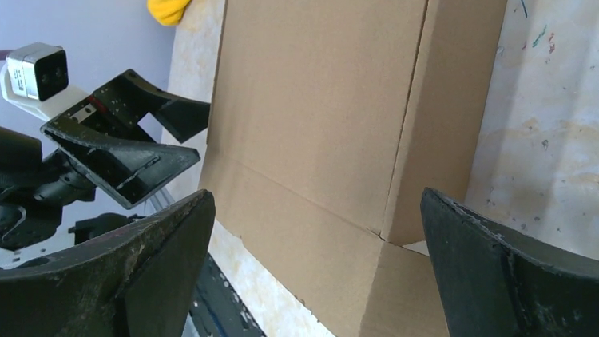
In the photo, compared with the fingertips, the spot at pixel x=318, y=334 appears lower.
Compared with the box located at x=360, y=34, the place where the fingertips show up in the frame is lower.
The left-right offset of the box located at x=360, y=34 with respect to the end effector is 2.2 centimetres right.
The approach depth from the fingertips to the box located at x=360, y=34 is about 8.3 centimetres.
